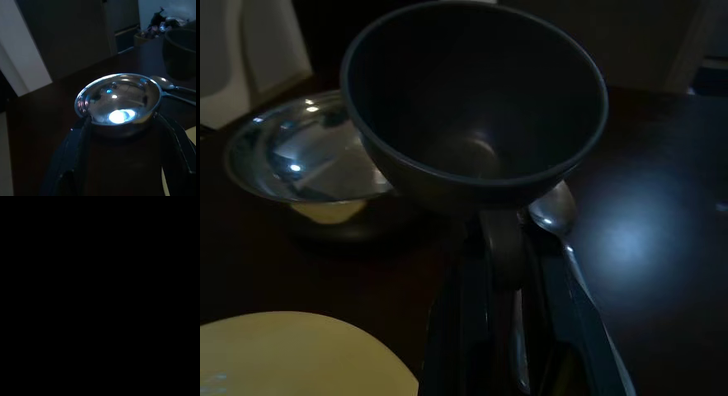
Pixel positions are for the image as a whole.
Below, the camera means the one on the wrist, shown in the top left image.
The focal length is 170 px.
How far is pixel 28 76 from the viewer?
901 mm

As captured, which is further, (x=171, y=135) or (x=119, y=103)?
(x=119, y=103)

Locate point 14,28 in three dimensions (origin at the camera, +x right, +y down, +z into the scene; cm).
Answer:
(-39.2, -33.0, 80.8)

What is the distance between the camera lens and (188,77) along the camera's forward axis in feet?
0.888

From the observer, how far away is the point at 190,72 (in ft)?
0.849

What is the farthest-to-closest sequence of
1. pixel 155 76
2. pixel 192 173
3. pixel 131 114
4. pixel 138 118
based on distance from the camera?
pixel 155 76 > pixel 131 114 > pixel 138 118 > pixel 192 173

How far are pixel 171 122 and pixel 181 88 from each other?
33.1 centimetres

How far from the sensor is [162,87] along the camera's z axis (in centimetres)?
39.0

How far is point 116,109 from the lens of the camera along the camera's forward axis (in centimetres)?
34.2

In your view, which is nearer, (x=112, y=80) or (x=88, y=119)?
(x=88, y=119)

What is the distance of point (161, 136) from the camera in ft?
0.311

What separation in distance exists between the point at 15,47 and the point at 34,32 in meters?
0.123

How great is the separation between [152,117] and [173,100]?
11.6 centimetres

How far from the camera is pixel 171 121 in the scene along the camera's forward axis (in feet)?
0.291

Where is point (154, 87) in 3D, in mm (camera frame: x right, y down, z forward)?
(110, -20, 317)

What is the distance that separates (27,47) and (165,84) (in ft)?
2.387

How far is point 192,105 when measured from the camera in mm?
333
